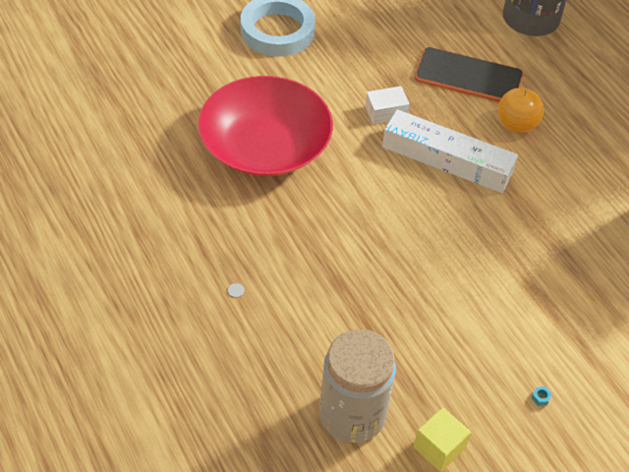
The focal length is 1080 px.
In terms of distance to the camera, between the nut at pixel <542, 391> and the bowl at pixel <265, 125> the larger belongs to the bowl.
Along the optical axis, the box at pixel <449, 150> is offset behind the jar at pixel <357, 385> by 0.3m.
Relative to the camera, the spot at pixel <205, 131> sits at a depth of 1.4m.
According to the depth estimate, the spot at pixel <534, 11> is 1.6m from the camera.
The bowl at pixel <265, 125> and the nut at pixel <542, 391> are 0.5m apart.
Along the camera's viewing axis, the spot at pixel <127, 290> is 1.3m out.
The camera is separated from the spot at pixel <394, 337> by 1.3m.
